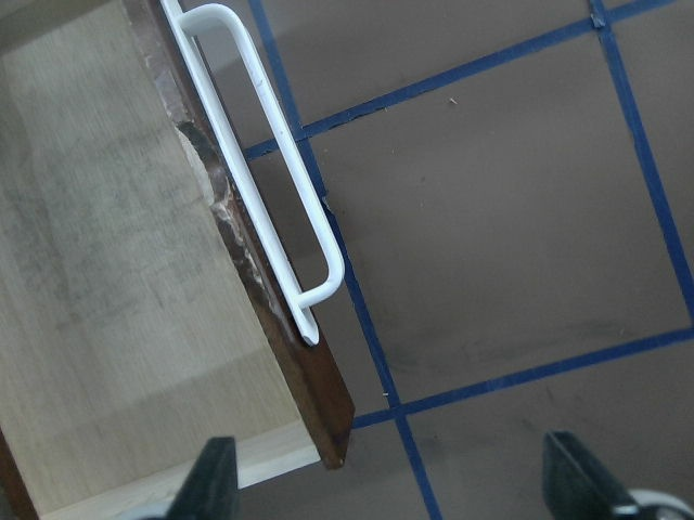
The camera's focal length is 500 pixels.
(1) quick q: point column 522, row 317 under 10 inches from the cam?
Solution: no
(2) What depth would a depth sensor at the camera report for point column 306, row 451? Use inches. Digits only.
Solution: 10.2
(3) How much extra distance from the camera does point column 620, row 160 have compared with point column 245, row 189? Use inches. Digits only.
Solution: 4.5
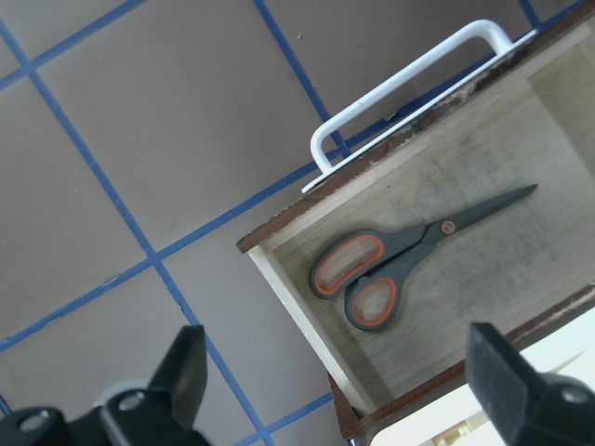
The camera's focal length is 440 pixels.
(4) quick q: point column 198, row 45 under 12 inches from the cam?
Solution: no
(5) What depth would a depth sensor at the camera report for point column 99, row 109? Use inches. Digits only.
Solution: 17.8
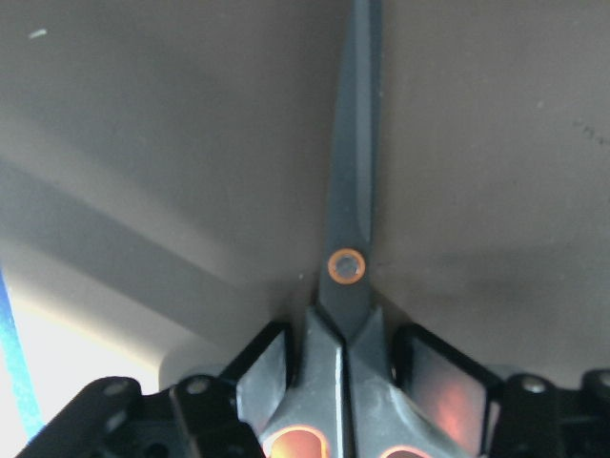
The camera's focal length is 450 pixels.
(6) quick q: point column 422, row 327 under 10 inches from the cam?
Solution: yes
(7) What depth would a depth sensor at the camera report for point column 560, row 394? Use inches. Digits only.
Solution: 3.9
